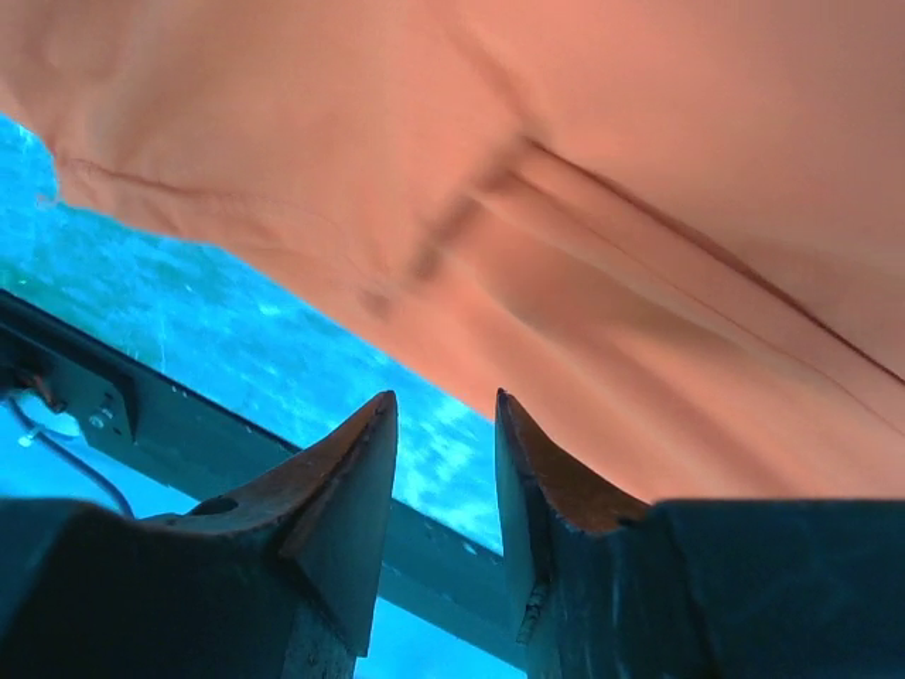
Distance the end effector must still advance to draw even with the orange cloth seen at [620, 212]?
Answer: 3.6 cm forward.
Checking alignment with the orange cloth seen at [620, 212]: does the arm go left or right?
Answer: right
